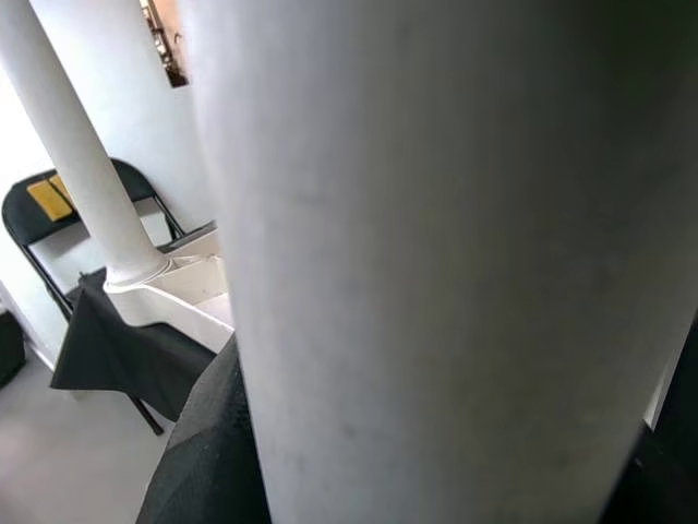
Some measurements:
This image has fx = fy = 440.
[request] Tell me how far into the scene point (587, 57) sits, measured from the camera. No need to be exact.
[reply] roughly 40 millimeters
[request] Please report the distance between the lens and point (502, 30). No need to be exact.
[reply] roughly 40 millimeters
[request] Distance from camera to point (495, 402): does it exceed 20 millimeters? Reply YES or NO.
[reply] YES
